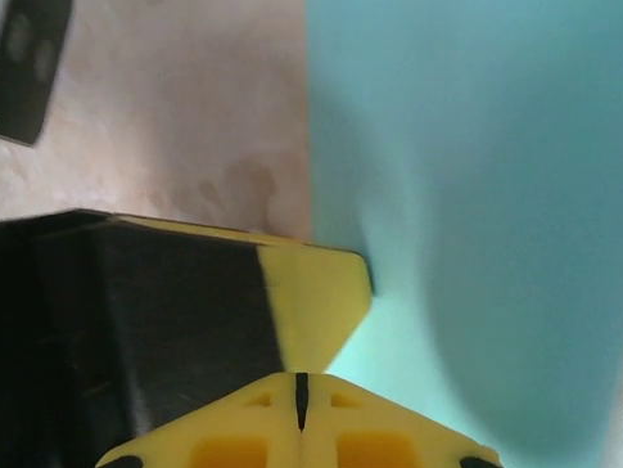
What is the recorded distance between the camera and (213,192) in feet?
0.586

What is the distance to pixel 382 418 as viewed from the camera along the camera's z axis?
2.92 inches

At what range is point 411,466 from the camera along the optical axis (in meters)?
0.069

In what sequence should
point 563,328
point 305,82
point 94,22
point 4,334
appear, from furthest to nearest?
point 94,22, point 305,82, point 563,328, point 4,334

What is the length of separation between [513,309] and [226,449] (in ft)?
0.242

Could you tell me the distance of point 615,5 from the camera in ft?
0.288

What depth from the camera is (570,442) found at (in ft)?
0.378

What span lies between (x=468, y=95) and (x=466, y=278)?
0.042 m

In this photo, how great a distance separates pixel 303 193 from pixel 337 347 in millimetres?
48

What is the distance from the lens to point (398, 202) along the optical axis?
129 millimetres

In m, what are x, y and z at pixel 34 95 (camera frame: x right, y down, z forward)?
(-0.065, -0.033, 0.116)

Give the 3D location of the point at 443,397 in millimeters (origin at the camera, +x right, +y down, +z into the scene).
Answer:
(35, 43, 136)

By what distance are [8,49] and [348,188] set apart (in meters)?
0.085

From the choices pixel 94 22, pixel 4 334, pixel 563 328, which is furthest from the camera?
pixel 94 22

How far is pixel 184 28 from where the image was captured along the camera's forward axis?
0.545ft

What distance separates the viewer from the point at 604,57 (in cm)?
9.1

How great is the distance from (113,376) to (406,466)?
63 millimetres

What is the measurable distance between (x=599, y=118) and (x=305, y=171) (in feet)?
0.253

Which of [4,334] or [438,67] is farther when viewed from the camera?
[438,67]

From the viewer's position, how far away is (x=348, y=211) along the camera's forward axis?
140 millimetres

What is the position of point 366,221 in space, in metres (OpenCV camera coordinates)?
(0.015, -0.003, 0.137)

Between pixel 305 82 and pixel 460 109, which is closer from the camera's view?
pixel 460 109
